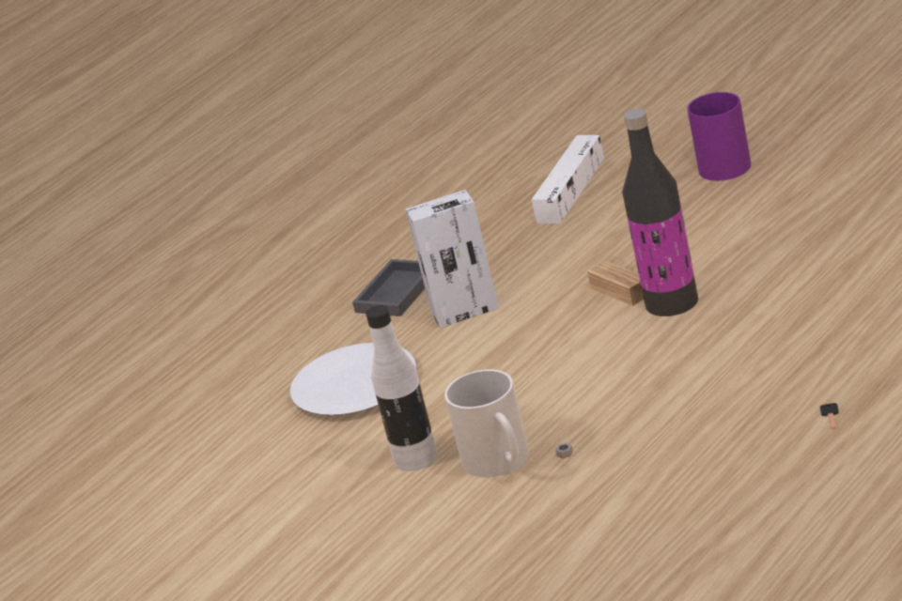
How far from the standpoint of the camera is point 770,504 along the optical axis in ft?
10.105

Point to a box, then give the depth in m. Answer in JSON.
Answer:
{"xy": [567, 179], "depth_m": 3.837}

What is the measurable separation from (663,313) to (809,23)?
0.923 m

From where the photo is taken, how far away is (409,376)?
3252mm

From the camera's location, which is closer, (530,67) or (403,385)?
(403,385)

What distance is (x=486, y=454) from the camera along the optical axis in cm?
324.4

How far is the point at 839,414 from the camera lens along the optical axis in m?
3.216

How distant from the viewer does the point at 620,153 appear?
156.30 inches

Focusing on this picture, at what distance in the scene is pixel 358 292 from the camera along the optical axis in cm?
376.2

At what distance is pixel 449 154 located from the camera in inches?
161.24

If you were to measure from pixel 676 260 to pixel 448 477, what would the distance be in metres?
0.467

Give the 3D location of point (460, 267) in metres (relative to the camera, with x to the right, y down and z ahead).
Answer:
(0.014, -0.048, 3.584)

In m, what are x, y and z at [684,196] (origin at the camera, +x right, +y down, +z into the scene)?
(0.354, -0.157, 3.803)

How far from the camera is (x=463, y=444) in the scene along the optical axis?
3.253 metres

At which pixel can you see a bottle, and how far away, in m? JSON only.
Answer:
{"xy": [657, 225], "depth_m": 3.440}

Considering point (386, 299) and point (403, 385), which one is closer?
point (403, 385)

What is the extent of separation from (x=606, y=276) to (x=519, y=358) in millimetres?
191

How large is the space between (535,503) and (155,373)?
0.747 m
